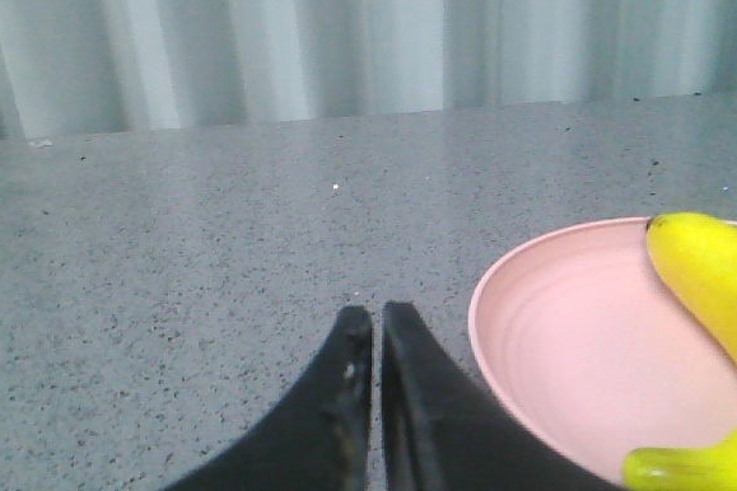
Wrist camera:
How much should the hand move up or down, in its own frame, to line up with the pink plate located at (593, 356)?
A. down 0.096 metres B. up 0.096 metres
A. down 0.096 metres
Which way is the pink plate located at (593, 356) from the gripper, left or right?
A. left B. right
B. right
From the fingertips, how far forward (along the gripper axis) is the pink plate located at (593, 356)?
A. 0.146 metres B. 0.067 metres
A. 0.146 metres
